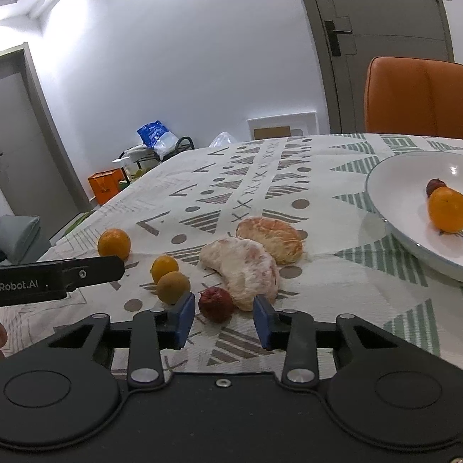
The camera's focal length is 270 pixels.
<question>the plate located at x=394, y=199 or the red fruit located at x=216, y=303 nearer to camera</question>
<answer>red fruit</answer>
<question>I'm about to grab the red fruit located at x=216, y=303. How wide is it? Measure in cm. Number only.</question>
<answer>2.7</answer>
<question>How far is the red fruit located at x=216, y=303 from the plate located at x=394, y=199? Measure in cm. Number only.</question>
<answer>19.0</answer>
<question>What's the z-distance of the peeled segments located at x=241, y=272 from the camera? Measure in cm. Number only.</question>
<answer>20.2</answer>
